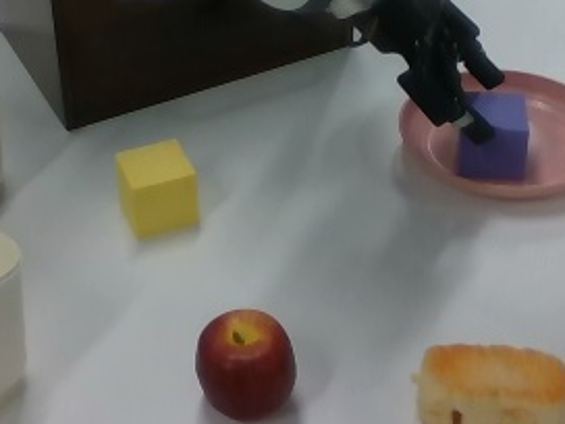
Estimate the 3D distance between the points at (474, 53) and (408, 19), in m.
0.12
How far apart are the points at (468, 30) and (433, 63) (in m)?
0.10
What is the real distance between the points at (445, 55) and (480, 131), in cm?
7.6
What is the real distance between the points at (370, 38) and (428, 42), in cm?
5.3
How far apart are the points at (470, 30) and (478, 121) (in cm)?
11.6
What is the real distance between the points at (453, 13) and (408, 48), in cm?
10.2
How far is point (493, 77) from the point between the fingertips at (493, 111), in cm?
4.4
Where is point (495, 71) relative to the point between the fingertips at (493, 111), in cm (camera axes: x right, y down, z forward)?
1.0, -3.7, 2.6
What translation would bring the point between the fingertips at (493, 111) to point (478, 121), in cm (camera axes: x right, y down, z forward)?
-2.7, 0.7, -4.7
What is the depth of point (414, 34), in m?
1.14
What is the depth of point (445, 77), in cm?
116.4
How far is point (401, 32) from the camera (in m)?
1.14
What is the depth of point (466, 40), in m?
1.20
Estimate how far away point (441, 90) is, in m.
1.13
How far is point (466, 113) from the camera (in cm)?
114.6
